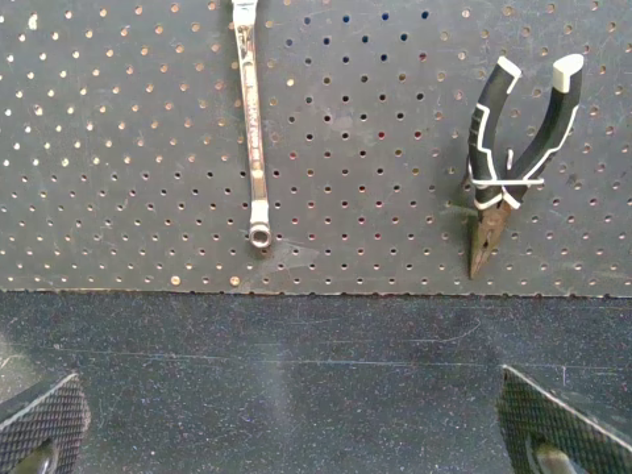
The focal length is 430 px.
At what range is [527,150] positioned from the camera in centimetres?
29.6

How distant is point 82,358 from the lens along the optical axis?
0.301 metres

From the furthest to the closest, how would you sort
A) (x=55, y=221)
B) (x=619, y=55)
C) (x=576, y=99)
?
(x=55, y=221)
(x=619, y=55)
(x=576, y=99)

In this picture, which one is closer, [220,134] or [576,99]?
[576,99]

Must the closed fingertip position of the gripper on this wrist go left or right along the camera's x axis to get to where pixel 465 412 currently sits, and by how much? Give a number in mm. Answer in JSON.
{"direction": "right", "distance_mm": 99}

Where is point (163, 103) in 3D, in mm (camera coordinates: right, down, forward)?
(-113, -99, 309)

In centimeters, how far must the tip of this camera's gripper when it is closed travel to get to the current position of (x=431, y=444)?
18.9

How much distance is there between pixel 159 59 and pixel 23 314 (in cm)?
24.2

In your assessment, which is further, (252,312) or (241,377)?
(252,312)

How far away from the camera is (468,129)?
0.314 meters

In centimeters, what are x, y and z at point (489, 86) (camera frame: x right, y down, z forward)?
(10.4, -9.1, 26.7)

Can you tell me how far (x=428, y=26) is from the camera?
0.949ft

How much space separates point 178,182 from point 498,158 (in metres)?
0.241

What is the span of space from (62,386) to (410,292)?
1.006ft

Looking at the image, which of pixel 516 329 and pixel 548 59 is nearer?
pixel 548 59

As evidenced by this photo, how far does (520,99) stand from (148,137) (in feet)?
0.887

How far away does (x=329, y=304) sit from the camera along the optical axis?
0.356 m

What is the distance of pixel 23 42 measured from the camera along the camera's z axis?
294mm

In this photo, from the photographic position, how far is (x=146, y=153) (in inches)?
12.71

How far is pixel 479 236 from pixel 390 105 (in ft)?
0.396

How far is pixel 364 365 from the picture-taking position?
0.300 m

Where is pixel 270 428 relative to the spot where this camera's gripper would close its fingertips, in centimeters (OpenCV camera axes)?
(-2.0, 8.0, 16.0)

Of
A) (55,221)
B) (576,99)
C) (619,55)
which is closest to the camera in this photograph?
(576,99)

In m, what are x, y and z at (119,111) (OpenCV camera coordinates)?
(-0.149, -0.095, 0.311)

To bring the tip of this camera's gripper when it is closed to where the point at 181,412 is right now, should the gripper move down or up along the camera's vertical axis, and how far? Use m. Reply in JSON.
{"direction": "down", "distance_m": 0.076}

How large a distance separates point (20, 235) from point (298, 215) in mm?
244

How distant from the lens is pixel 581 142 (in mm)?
316
